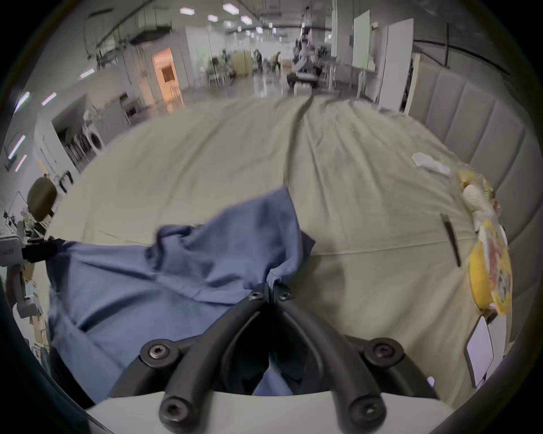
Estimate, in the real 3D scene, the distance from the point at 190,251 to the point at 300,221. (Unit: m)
Approximately 0.141m

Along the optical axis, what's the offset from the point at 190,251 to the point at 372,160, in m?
Approximately 0.104m

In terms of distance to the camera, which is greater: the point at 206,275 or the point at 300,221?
The point at 300,221

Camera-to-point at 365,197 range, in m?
Approximately 0.220m

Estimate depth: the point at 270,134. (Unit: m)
Approximately 0.349m

